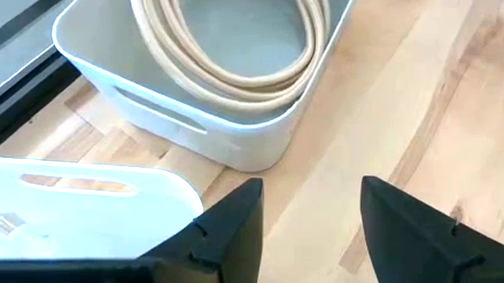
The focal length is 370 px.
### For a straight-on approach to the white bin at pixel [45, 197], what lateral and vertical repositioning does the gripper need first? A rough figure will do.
128 mm to the left, then 42 mm down.

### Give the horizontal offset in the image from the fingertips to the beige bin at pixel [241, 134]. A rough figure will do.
29 mm to the left.

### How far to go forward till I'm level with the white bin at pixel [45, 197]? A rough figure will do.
Approx. 66 mm.

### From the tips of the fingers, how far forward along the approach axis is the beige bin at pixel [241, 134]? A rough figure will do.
Approx. 74 mm.

